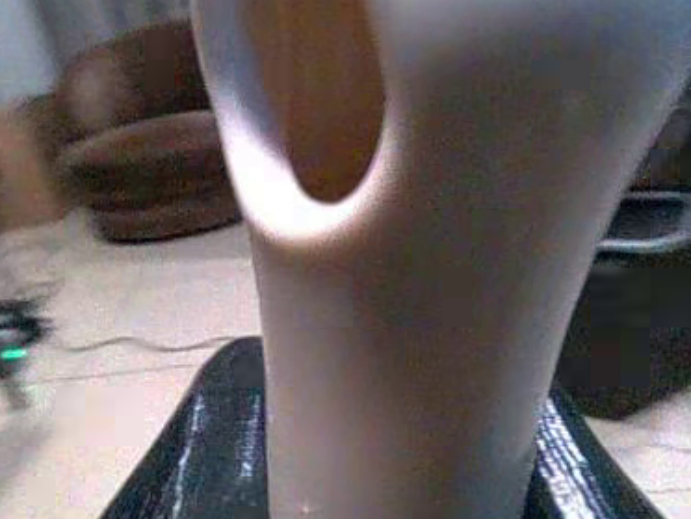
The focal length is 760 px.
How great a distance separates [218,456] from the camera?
2.46 inches

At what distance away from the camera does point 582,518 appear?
0.062 m

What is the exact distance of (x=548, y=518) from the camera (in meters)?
0.062

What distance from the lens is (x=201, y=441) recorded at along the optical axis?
6.4cm

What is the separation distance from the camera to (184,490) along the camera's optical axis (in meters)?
0.060

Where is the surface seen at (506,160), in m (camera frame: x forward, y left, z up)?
(0.053, -0.011, 0.007)

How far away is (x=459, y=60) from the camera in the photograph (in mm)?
49

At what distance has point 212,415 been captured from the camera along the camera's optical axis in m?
0.067

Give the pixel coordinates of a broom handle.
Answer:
(443, 279)

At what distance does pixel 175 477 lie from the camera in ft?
0.201

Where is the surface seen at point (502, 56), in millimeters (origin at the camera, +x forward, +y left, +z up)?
(49, -10, 13)
